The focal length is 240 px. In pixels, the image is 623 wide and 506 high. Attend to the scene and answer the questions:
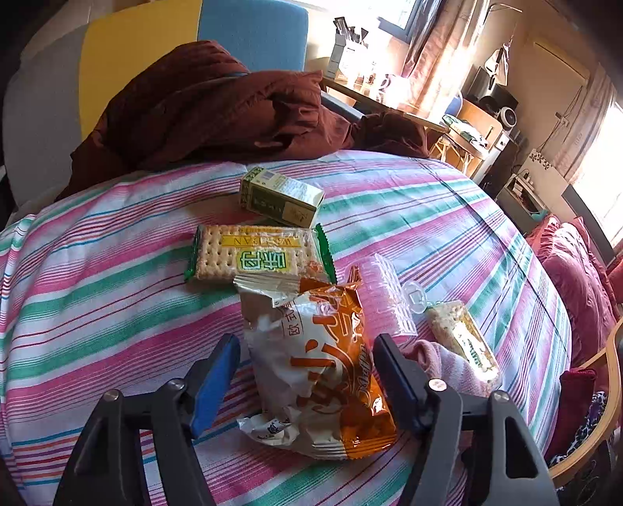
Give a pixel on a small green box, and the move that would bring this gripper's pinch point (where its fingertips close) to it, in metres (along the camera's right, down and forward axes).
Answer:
[280, 196], offset (-0.021, -0.097, 0.060)

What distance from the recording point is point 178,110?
6.58 inches

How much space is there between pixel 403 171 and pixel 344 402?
37.4 cm

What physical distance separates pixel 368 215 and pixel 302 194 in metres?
0.095

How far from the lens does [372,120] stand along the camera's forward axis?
1.317ft

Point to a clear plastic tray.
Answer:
(384, 295)

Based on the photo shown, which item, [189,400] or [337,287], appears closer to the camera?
[189,400]

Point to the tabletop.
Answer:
[97,272]

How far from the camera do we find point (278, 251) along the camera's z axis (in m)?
0.172

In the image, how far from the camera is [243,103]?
180 mm

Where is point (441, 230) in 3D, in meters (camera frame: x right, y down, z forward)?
(0.183, -0.057, 0.284)

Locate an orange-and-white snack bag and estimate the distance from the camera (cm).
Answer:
(315, 373), 9.3 cm

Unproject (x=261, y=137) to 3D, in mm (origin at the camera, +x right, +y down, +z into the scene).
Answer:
(-49, -148, 230)

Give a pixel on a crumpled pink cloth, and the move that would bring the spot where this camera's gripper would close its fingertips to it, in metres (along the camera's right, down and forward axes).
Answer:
[447,362], offset (0.096, 0.026, 0.003)

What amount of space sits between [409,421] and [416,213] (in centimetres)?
28.2

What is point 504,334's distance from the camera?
201 mm

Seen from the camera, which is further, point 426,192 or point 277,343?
point 426,192

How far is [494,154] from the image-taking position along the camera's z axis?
1.412m

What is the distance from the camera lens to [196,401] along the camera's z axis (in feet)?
0.205

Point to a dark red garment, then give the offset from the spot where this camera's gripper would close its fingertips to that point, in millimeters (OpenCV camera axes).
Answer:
[218,104], offset (-80, -189, 40)

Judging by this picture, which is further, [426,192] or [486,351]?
[426,192]

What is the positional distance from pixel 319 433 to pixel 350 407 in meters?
0.022

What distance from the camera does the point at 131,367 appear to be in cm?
11.2
